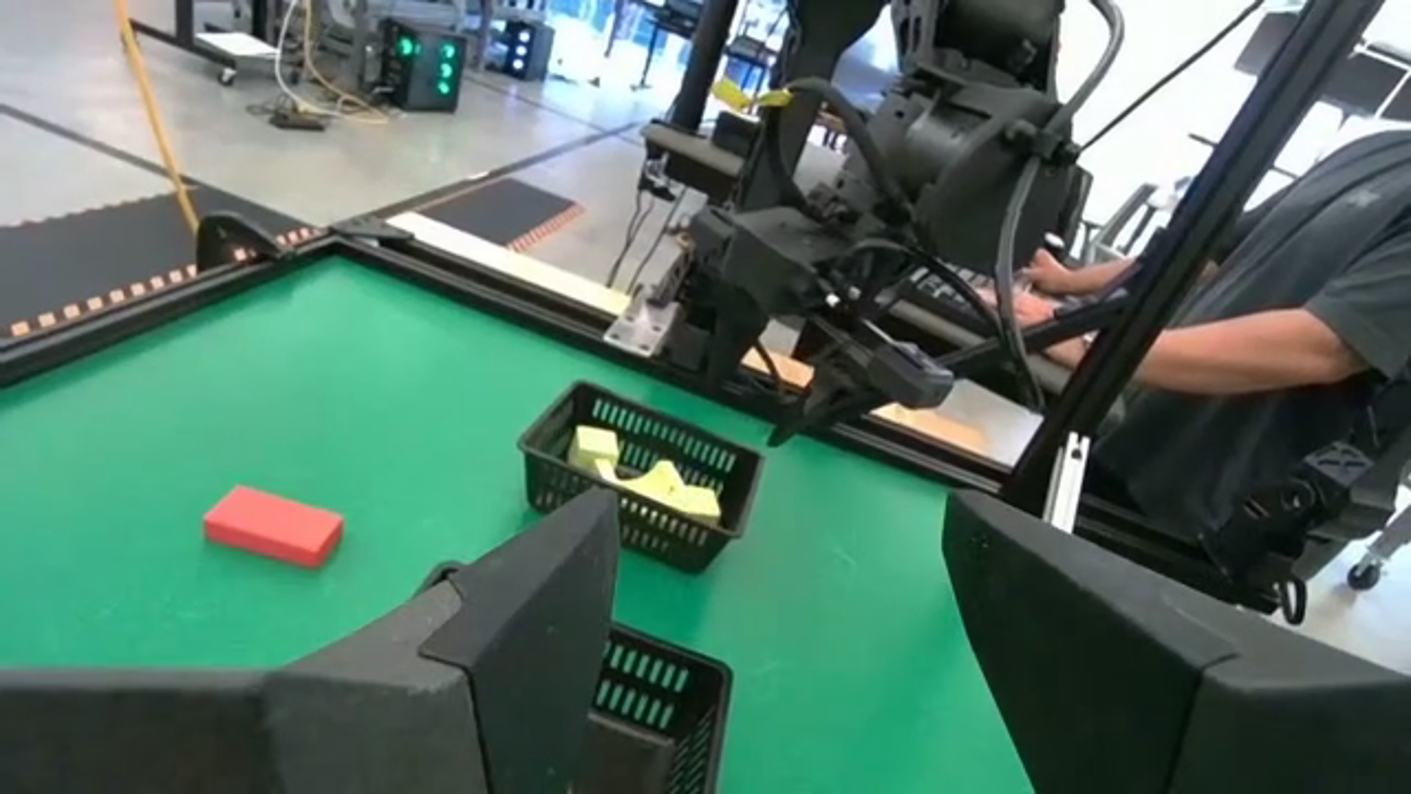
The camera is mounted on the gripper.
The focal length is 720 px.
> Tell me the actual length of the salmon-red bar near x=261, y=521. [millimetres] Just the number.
68
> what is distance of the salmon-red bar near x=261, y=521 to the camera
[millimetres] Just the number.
398
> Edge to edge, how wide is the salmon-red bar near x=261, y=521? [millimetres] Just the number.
33
